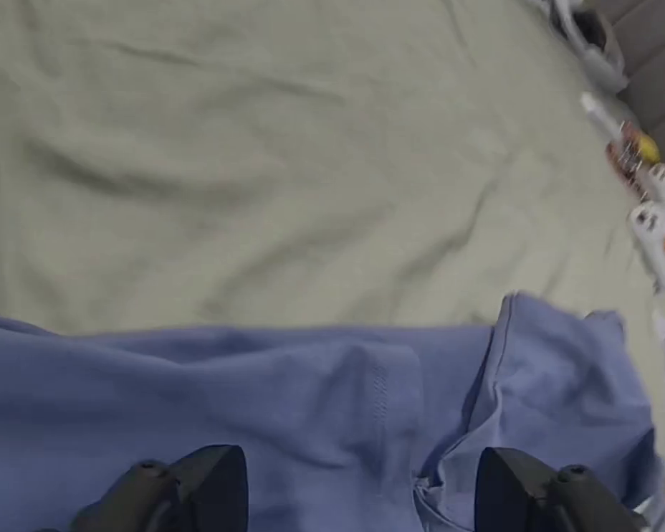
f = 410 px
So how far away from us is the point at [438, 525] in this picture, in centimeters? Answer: Estimated at 16.2 cm.
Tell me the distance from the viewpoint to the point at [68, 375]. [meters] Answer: 0.120 m, roughly.
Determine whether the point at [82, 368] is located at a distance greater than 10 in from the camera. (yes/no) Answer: No
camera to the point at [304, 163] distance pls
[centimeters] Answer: Close to 23.0 cm.
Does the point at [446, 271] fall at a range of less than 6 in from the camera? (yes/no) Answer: No
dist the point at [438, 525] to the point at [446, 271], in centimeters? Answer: Best guess: 15.2 cm.
